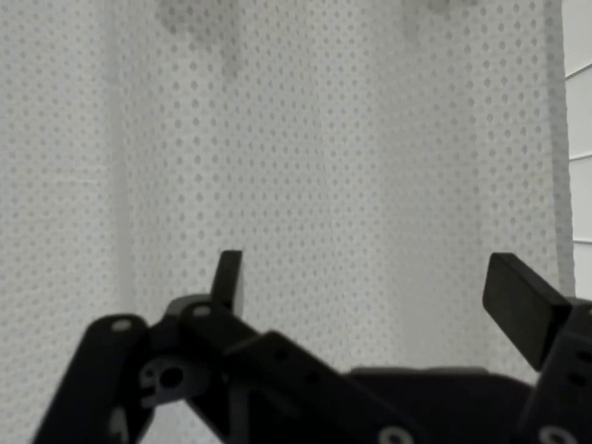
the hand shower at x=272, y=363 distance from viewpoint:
No hand shower visible.
